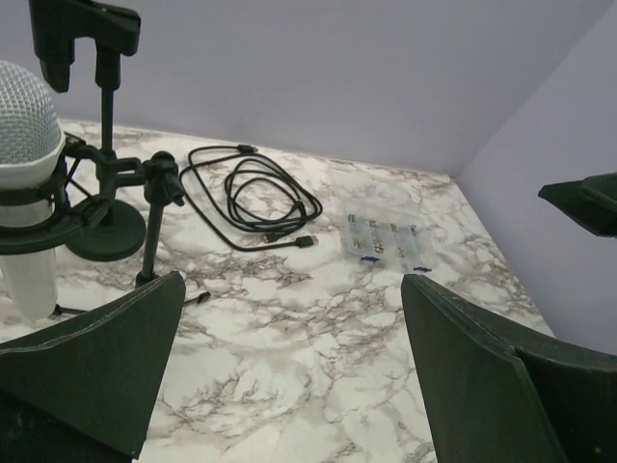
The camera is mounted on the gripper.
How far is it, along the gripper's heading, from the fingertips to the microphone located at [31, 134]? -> I'd say 2.7 in.
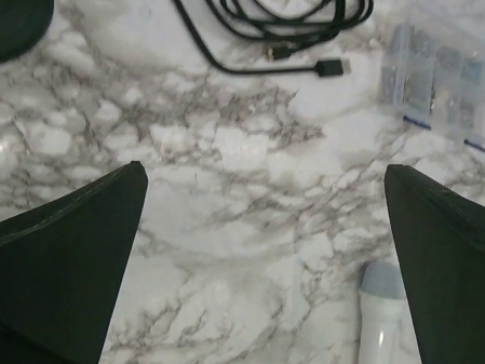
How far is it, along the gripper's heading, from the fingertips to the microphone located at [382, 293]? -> I'd say 2.3 in.
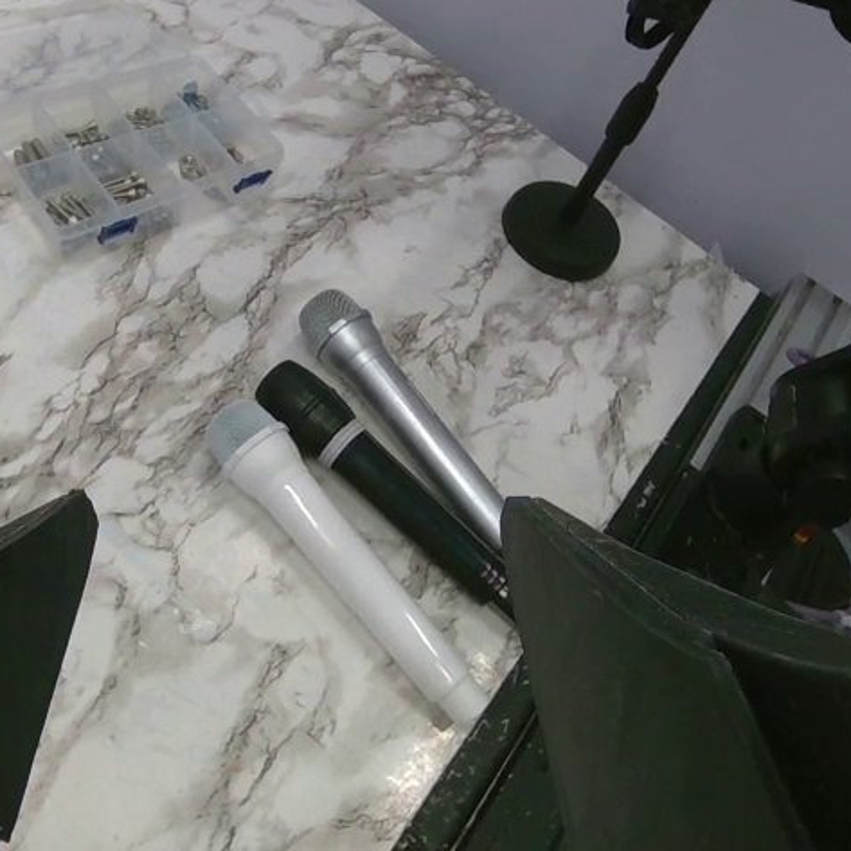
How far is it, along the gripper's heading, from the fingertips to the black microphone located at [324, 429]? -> I'd say 8.1 in.
